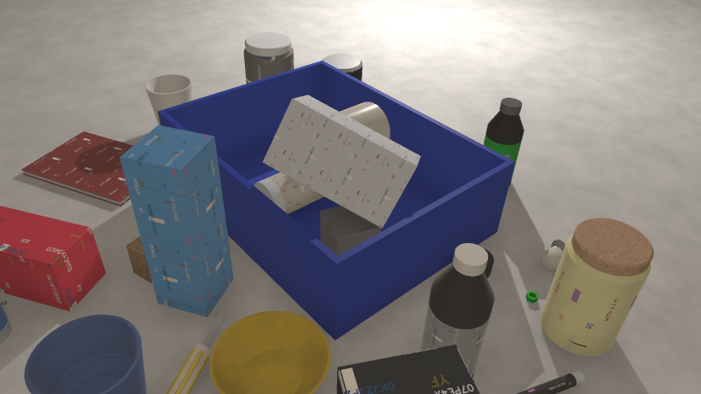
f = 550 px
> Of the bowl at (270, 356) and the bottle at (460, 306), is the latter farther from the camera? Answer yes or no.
no
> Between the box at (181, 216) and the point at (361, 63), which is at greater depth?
point at (361, 63)
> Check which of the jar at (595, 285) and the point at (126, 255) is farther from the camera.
point at (126, 255)
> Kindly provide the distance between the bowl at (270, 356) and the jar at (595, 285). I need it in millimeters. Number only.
347
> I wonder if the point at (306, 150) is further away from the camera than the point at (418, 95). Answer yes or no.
no
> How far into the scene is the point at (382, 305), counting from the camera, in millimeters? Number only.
659
